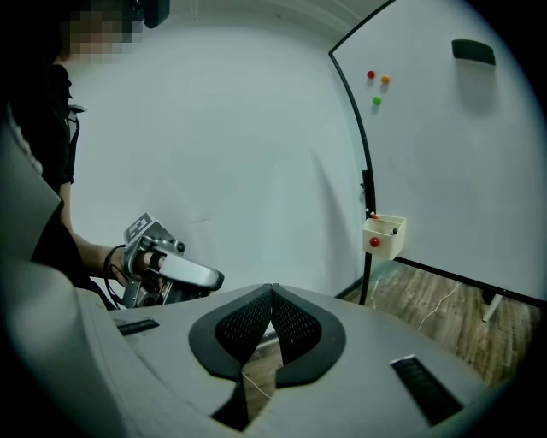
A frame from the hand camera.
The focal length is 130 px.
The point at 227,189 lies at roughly 628 mm from the camera.
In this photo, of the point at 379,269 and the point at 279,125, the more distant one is the point at 379,269.
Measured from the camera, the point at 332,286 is 999 mm away.
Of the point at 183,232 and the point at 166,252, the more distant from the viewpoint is the point at 183,232.
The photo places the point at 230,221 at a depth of 647 mm.
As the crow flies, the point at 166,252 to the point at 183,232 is 546 mm.
